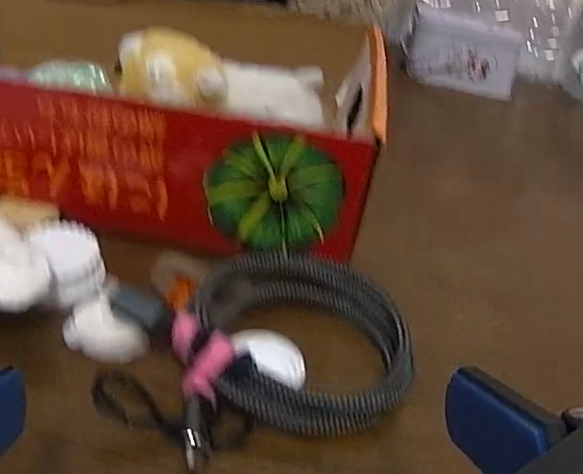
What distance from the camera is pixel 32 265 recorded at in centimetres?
23.0

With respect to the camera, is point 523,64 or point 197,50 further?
point 523,64

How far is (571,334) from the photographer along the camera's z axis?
0.949ft

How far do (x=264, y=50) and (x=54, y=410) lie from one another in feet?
1.101

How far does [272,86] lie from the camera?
1.225 feet

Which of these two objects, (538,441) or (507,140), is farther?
(507,140)

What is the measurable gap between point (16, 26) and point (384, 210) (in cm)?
34.2

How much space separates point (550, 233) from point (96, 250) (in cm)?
26.3

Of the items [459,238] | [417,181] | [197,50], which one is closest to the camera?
[197,50]

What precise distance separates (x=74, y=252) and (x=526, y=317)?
20.8cm

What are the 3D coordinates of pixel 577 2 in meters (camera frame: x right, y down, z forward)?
(0.305, -0.242, 0.602)

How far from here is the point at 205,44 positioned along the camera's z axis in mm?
473

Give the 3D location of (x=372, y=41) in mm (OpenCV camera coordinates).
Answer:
(55, -129, 414)

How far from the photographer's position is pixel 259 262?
0.266 meters

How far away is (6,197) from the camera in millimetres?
292

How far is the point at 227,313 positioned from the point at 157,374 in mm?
35

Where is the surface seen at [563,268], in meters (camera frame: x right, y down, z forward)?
(0.152, 0.018, 0.339)

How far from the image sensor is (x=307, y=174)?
267 mm

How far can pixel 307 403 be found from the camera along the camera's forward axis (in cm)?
20.8

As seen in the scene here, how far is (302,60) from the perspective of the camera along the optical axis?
47.2 cm

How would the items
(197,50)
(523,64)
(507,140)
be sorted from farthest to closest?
(523,64) > (507,140) > (197,50)

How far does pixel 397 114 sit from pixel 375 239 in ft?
0.638

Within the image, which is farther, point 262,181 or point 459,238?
point 459,238
